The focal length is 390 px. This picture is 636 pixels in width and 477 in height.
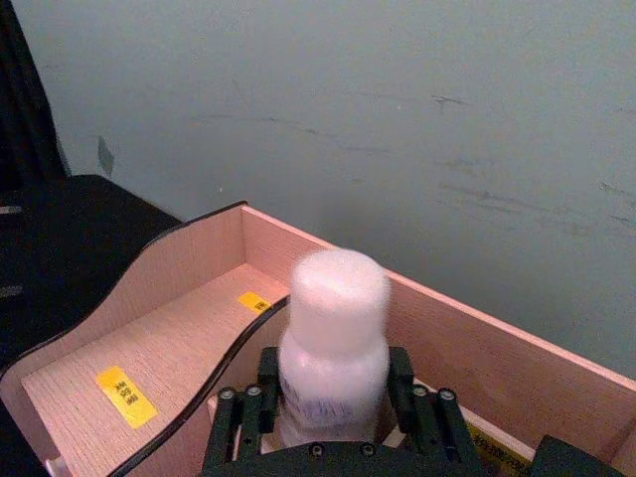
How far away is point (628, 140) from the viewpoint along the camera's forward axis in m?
0.210

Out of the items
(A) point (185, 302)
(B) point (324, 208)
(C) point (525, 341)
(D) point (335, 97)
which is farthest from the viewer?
(B) point (324, 208)

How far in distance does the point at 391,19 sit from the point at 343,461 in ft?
0.891

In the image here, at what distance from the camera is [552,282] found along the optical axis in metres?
0.267

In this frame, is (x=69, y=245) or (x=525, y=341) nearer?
(x=525, y=341)

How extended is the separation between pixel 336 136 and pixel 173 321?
0.200 meters

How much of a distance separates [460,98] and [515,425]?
20.1cm

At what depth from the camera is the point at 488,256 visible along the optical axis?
0.290 meters

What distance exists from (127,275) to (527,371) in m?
0.243

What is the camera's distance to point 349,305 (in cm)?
11.7

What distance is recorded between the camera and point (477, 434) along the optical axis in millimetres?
161

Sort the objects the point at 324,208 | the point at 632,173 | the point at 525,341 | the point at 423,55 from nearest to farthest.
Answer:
the point at 525,341
the point at 632,173
the point at 423,55
the point at 324,208

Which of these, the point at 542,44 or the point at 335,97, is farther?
the point at 335,97

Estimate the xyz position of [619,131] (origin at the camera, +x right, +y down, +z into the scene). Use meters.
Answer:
(0.165, -0.058, 0.211)

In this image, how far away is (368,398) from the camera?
13.6 cm

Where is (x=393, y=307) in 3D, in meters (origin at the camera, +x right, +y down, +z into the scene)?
(0.047, 0.042, 0.239)

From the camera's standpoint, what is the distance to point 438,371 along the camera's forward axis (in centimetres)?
23.3

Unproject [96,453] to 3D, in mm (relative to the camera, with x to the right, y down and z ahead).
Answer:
(-108, 106, 192)

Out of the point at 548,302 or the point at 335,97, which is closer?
the point at 548,302

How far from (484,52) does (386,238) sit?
0.163 m

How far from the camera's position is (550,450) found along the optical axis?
0.140 m

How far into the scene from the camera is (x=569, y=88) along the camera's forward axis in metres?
0.218

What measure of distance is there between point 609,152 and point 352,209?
196 mm
